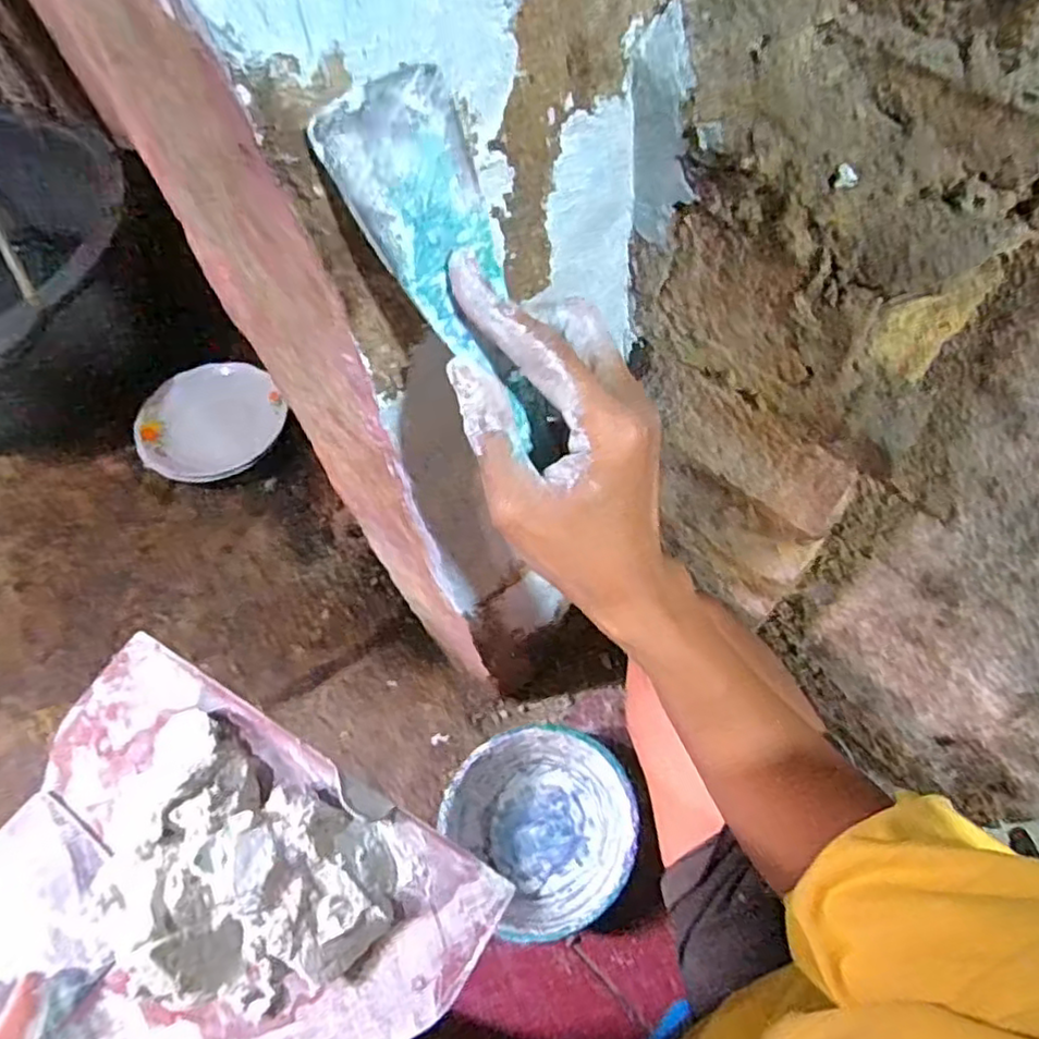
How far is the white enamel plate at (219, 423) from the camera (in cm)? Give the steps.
Edge pixels: (133, 423), (285, 423)
Real size ≈ 22.6 cm
Size in the image = 285 − 133 = 152 px
Focal length ≈ 710 px
Distance from the camera = focal length × real size ÷ size in the image = 710 × 22.6 ÷ 152 = 105.6 cm
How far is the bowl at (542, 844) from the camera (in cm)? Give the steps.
Edge pixels: (539, 724), (539, 944)
Real size ≈ 23.4 cm
Size in the image = 944 − 724 = 220 px
Distance from the camera = focal length × real size ÷ size in the image = 710 × 23.4 ÷ 220 = 75.5 cm
